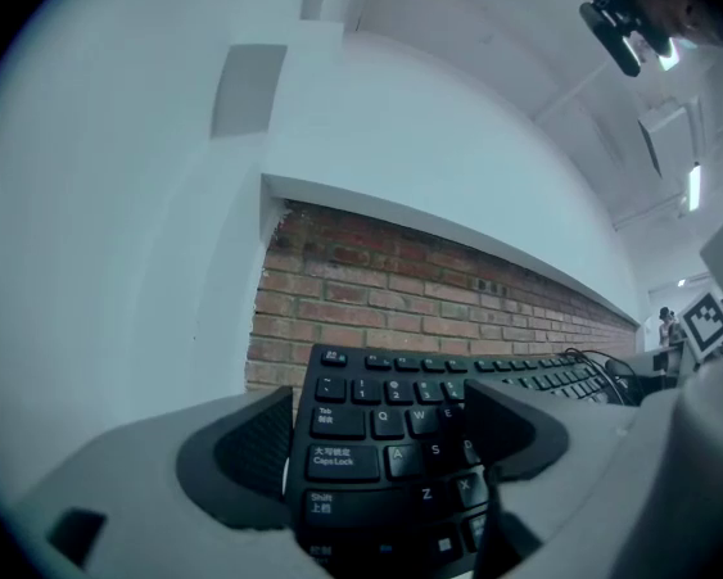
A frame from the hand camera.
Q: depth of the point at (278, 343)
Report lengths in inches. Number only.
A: 18.2
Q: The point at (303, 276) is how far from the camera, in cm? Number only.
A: 51.5
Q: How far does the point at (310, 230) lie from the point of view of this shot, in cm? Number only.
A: 54.6
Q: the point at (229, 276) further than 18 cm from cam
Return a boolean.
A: True
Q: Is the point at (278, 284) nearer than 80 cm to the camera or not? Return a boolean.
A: True
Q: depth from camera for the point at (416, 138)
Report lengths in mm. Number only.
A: 460
